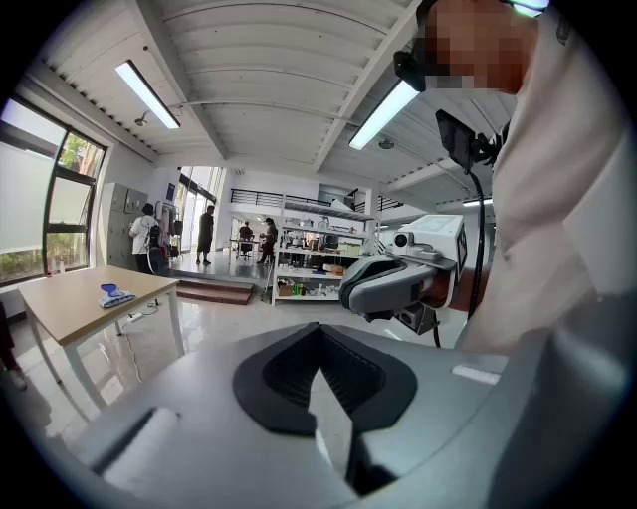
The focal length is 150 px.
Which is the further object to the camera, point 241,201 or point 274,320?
point 241,201

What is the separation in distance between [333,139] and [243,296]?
310.7cm

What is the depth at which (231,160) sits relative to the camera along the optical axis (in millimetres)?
2713

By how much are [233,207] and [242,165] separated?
274.6 centimetres

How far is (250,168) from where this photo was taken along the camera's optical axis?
2.876 meters

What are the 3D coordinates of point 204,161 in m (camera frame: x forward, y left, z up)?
(2.546, 2.497, 2.005)

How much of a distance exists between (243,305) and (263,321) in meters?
0.645

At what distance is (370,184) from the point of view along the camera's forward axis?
344.7 cm

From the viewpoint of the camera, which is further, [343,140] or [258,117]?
[343,140]

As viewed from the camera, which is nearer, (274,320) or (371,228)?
(274,320)

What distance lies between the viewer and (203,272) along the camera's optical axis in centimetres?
299.5

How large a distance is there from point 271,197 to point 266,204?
1.069ft

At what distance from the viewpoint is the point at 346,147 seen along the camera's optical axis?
2.366 m

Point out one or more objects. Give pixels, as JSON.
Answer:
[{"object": "small blue pack", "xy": [114, 295]}]

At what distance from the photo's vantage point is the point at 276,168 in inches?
117.64

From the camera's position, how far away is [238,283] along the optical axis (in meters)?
3.002

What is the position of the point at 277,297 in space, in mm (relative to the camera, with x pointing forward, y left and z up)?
(2636, 741, -844)

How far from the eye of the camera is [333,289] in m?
3.235
